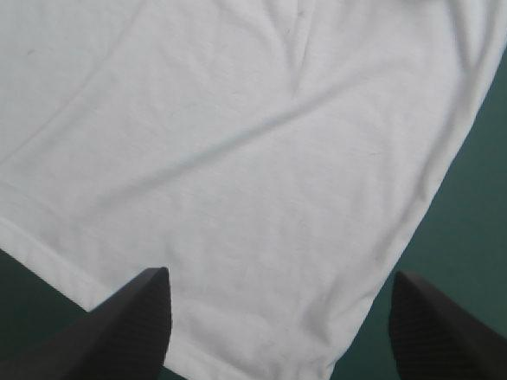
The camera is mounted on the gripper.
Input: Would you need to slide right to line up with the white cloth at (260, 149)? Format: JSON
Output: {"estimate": false}
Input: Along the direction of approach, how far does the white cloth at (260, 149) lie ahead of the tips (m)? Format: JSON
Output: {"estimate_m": 0.195}
